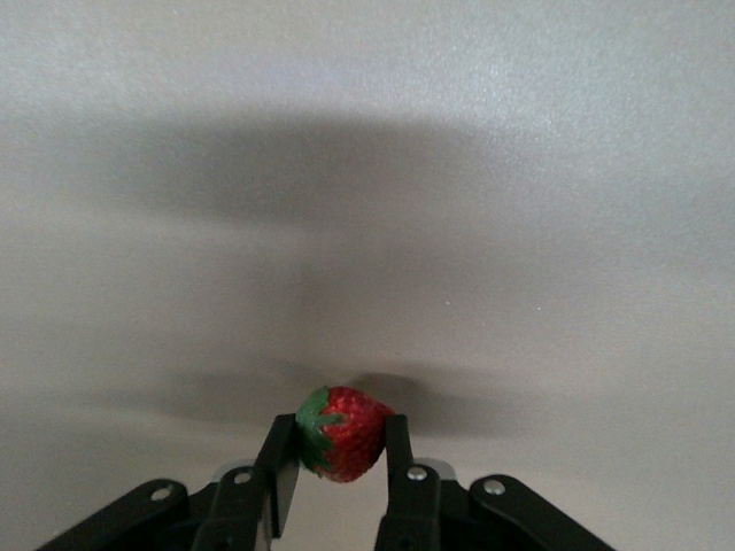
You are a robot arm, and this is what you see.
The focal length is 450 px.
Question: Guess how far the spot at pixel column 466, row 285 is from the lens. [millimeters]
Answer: It's 154 mm away.

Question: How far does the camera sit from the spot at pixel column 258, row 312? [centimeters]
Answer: It's 16 cm away.

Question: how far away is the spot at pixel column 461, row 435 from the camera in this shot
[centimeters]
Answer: 17 cm, roughly.

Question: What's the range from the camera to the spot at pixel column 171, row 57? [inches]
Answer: It's 5 in away.

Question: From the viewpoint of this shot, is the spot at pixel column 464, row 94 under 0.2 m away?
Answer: Yep.

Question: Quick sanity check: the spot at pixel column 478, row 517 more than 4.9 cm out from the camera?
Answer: Yep.

